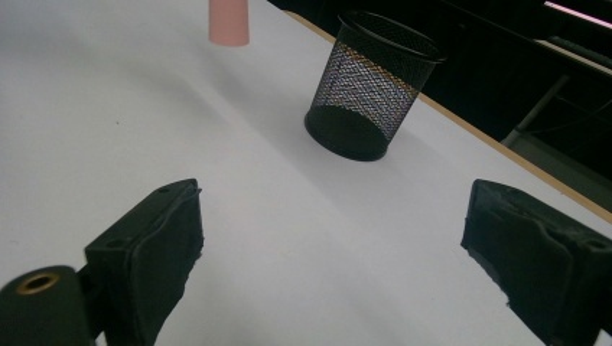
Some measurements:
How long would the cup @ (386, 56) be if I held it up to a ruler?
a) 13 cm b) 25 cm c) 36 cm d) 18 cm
a
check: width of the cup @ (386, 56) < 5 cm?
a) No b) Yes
a
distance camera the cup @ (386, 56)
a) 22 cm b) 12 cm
a
